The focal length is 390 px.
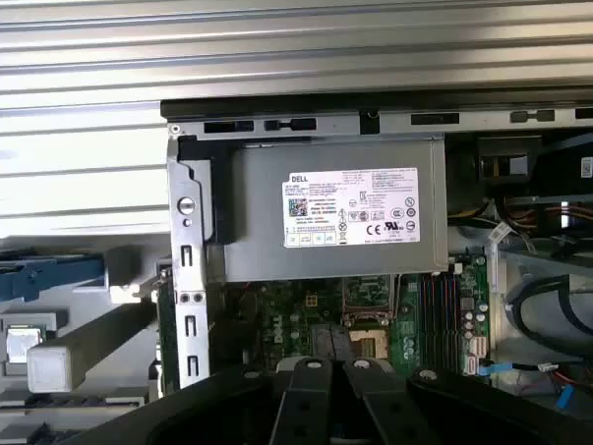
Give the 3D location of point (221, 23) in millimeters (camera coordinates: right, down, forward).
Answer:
(-71, -190, 372)

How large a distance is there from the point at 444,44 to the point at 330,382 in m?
0.366

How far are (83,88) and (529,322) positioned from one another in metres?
0.497

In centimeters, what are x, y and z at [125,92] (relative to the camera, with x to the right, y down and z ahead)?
(-16.4, -12.4, 37.6)

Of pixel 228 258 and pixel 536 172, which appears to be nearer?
pixel 228 258

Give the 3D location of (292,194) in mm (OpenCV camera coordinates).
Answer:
(-2, -16, 223)

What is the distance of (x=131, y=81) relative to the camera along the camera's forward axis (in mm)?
375

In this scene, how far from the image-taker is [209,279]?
0.214m

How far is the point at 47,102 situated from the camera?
37.7 centimetres

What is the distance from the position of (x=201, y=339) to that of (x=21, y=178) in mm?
295

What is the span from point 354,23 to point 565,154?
0.735 ft

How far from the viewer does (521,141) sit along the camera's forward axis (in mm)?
222

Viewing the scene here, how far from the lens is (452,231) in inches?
14.76

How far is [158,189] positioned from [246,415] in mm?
312

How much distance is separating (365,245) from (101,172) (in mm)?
283

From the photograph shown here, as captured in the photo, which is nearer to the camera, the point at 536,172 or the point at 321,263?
the point at 321,263

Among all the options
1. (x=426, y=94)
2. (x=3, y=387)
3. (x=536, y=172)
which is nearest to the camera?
(x=426, y=94)

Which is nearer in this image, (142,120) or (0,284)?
(0,284)

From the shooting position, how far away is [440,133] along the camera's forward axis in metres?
0.215

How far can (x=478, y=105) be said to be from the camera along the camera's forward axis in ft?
0.691

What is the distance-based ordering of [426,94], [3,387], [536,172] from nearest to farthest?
[426,94]
[536,172]
[3,387]

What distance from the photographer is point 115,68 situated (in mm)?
375

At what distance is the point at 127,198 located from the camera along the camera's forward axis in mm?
379
